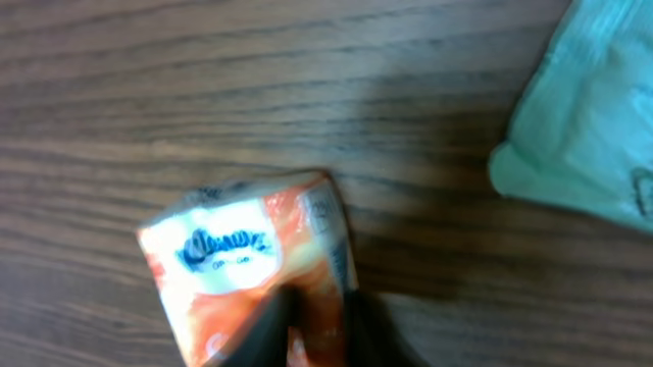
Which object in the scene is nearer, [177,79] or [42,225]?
[177,79]

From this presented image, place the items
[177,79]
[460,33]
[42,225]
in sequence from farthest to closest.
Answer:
[42,225] > [177,79] > [460,33]

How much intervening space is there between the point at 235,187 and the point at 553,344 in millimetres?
104

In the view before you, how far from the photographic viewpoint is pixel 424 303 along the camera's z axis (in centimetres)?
10.1

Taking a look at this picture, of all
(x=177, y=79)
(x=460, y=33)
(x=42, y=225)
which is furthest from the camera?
(x=42, y=225)

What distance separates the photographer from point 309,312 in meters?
0.089

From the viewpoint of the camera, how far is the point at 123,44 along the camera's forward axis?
107 millimetres

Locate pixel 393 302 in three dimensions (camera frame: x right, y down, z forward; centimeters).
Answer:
(2.2, 3.8, 10.3)

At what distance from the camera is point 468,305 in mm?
98

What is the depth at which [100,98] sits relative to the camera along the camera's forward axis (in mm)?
113

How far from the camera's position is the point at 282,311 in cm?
7.8

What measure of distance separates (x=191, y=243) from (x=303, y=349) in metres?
0.042

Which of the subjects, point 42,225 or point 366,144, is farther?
point 42,225

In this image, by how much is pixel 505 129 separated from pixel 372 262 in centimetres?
5.3

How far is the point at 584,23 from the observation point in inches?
2.83

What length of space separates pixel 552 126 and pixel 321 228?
0.193 ft

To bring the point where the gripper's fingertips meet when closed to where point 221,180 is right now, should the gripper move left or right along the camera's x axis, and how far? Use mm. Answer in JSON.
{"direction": "left", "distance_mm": 33}

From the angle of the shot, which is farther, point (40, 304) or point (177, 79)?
point (40, 304)

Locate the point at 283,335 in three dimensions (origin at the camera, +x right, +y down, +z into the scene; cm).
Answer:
(-1.0, 3.7, 7.9)

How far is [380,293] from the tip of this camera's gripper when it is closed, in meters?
0.020

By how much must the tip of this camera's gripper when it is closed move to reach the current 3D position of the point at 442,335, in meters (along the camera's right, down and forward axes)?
(0.037, 0.013, 0.007)

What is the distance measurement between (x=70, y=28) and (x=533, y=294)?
0.168m

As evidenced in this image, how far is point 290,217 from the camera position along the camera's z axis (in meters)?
0.086

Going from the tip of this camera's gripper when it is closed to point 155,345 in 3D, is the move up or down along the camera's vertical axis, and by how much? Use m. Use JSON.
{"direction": "down", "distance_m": 0.030}

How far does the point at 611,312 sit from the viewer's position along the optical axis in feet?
0.291

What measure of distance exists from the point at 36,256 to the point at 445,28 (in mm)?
174

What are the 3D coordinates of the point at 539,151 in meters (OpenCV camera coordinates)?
(0.048, -0.007, 0.073)
